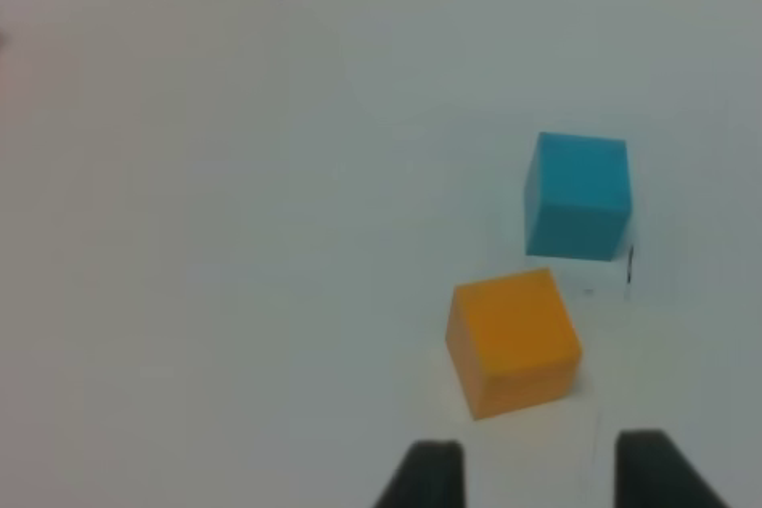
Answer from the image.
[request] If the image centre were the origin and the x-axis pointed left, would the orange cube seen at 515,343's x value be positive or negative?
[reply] Negative
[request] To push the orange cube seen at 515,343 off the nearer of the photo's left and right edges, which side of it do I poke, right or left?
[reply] Left
